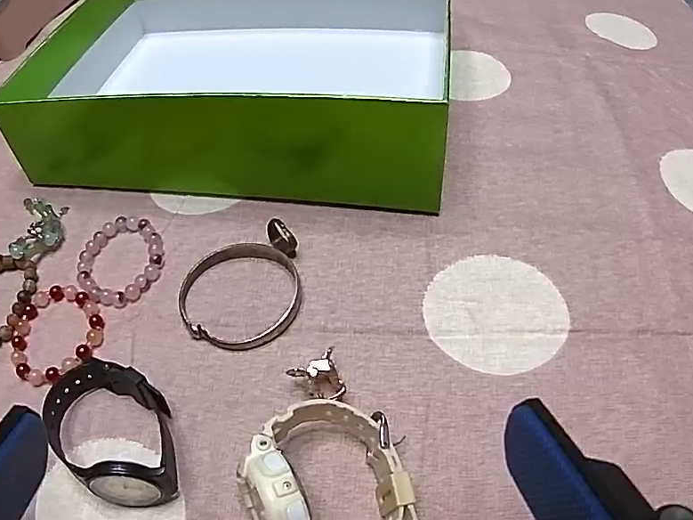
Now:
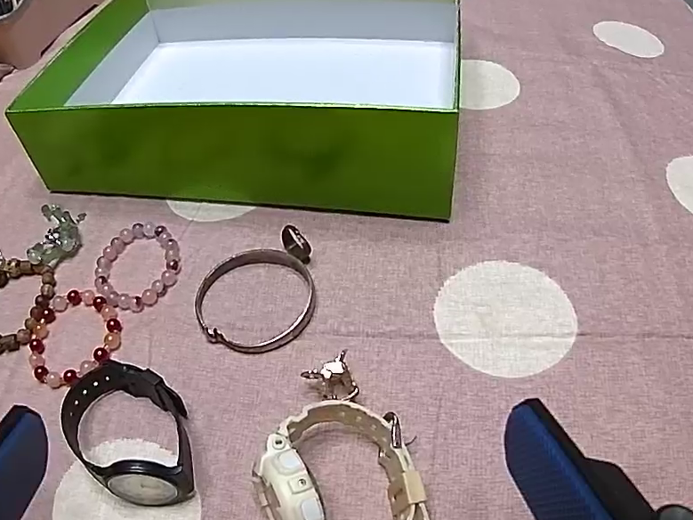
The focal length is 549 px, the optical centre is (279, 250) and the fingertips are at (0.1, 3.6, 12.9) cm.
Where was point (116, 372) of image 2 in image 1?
[99, 370]
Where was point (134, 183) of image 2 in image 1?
[118, 176]
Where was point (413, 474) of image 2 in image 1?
[401, 475]
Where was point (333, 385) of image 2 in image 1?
[320, 383]
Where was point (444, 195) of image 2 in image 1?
[433, 188]
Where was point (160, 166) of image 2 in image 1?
[144, 159]
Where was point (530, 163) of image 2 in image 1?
[521, 156]
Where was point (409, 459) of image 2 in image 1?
[397, 460]
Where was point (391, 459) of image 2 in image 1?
[379, 460]
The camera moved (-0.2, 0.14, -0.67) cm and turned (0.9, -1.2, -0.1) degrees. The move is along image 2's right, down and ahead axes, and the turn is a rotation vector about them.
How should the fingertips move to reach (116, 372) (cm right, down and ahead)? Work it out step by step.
Match in image 1: (99, 370)
Lens distortion: small
Corrected for the turn = (99, 370) rotated by (-0.9, 1.2, 0.1) degrees = (111, 378)
Shift in y = 378 - 372 = 6 px, too small to triangulate
Depth ≈ 24.7 cm
Right of the camera ≈ -7.7 cm
Down from the camera ≈ 5.8 cm
Offset = (right, down, depth) - fingertips = (-7.7, 5.8, 24.7) - (0.1, 3.6, 12.9) = (-7.8, 2.2, 11.8) cm
Between the fingers? no
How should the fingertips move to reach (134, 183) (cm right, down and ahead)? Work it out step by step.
Match in image 1: (118, 176)
Lens distortion: small
Corrected for the turn = (118, 176) rotated by (-0.9, 1.2, 0.1) degrees = (131, 185)
Shift in x = 131 - 134 = -3 px, too small to triangulate
Depth ≈ 33.5 cm
Right of the camera ≈ -9.1 cm
Down from the camera ≈ -4.2 cm
Offset = (right, down, depth) - fingertips = (-9.1, -4.2, 33.5) - (0.1, 3.6, 12.9) = (-9.2, -7.8, 20.6) cm
Between the fingers? no
